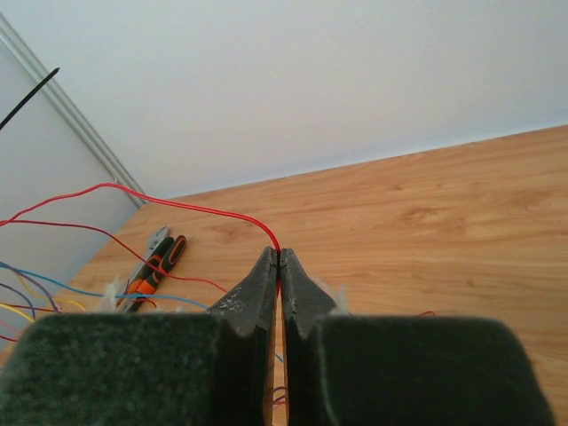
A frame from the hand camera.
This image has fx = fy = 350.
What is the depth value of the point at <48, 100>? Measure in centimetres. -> The depth of the point at <48, 100> is 81.6cm.
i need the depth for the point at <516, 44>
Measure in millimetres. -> The depth of the point at <516, 44> is 429mm.
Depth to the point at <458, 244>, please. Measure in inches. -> Along the camera's viewing axis, the point at <458, 244> is 14.6in out.
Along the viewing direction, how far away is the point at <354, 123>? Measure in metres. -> From the viewpoint of this photo, the point at <354, 123> is 0.582m away.
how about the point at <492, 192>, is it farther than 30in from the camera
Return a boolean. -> False
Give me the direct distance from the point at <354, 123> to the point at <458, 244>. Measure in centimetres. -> The direct distance between the point at <354, 123> and the point at <458, 244> works out to 28.8cm.
